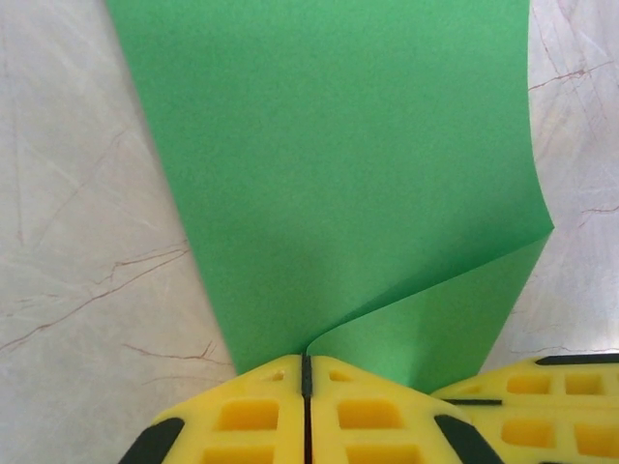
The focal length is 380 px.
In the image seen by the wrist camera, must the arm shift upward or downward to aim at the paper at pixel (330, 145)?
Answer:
up
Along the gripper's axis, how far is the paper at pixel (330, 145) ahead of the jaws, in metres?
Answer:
0.016
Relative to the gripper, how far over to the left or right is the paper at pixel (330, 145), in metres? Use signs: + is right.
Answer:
0.005
